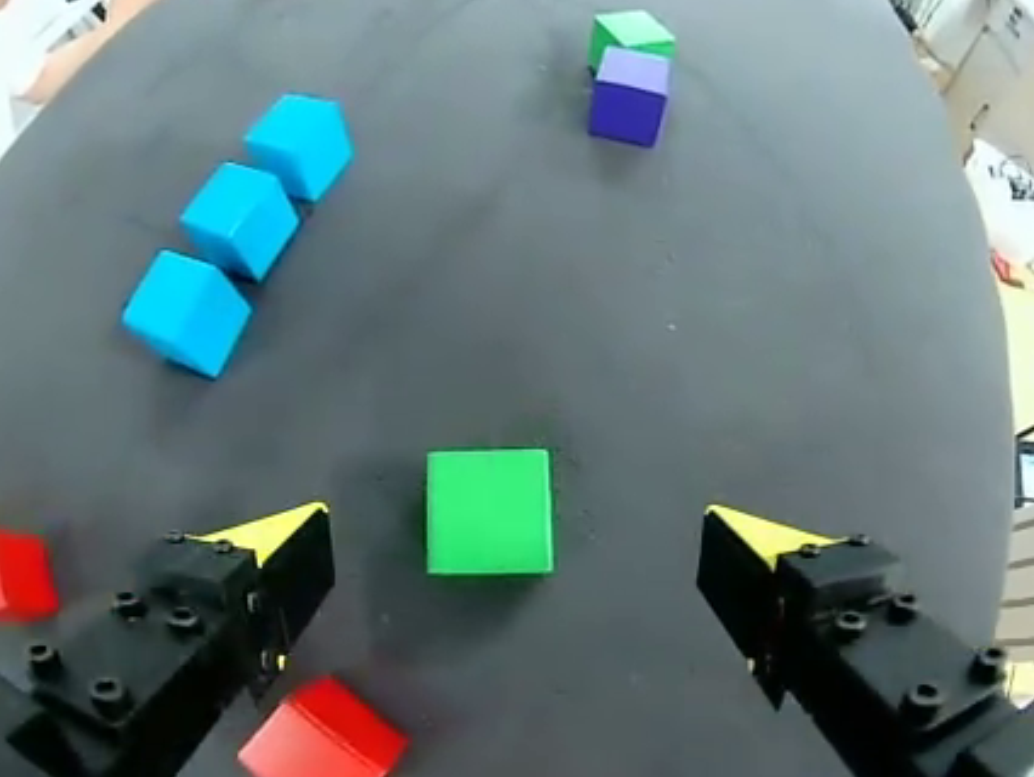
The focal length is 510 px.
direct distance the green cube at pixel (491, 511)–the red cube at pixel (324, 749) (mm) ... 78
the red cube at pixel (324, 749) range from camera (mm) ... 87
